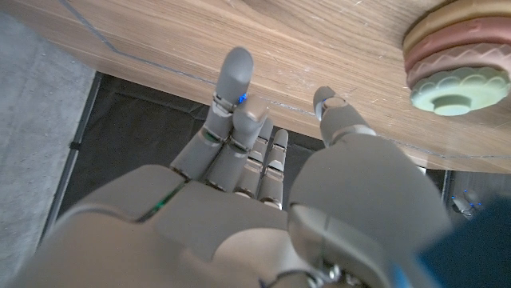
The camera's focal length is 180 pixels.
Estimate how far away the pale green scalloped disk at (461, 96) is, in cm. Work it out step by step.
Actual size ≈ 4.0 cm
Opposite edges: (456, 69), (464, 112)
Size in pixels = sqrt((464 - 456)^2 + (112 - 69)^2) = 44 px
Depth = focal length * actual size / size in pixels = 180 * 4.0 / 44 = 16.4 cm
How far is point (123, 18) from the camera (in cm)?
31.0
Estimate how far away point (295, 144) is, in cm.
78.7
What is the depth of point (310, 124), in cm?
61.9
